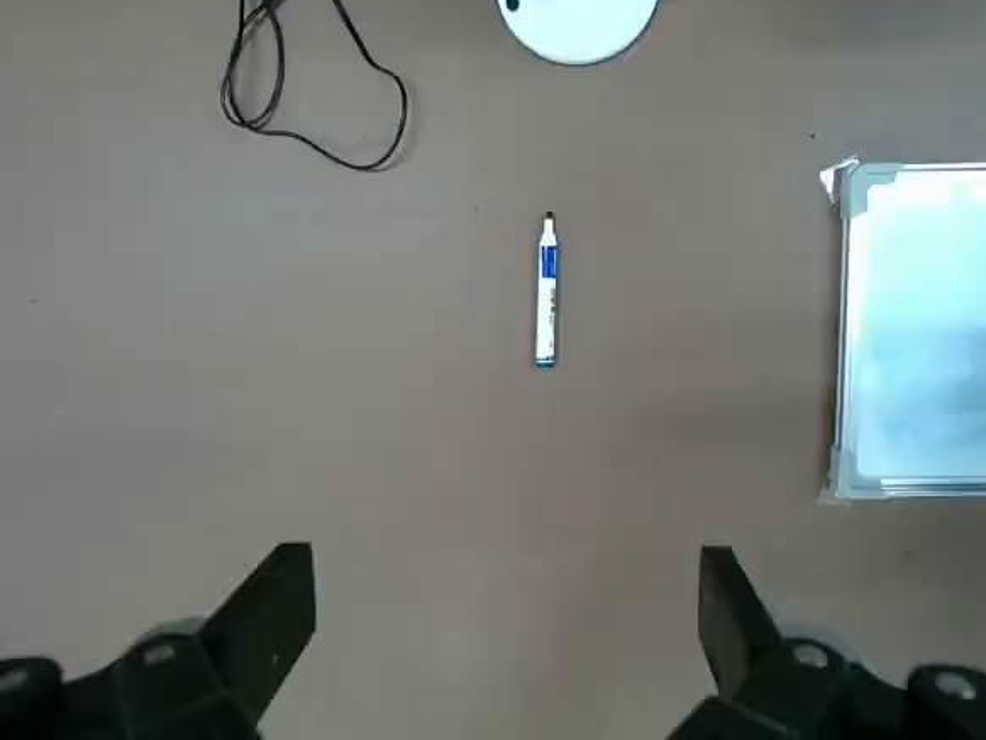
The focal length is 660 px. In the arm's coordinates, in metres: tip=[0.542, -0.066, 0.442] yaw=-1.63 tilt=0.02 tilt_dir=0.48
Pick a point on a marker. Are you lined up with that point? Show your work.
Marker: at (548, 244)
Where the gripper would land: (549, 348)
Gap right in the image ≈ -0.001 m
Gap up in the image ≈ 0.091 m
Image right, in the arm's axes = (cos(yaw), sin(yaw)) = (cos(-1.63), sin(-1.63)) = (-0.059, -0.998)
Image up, in the arm's axes = (-sin(yaw), cos(yaw)) = (0.998, -0.059)
Move = gap right * image right + gap up * image up = -0.001 * (-0.059, -0.998) + 0.091 * (0.998, -0.059) = (0.091, -0.004) m
Goal = tip + move = (0.542, -0.066) + (0.091, -0.004) = (0.633, -0.070) m
Length of the move = sqrt(0.091^2 + (-0.004)^2) = 0.091 m
Lined up (within 0.02 m)? 0.091 >= 0.02, so no
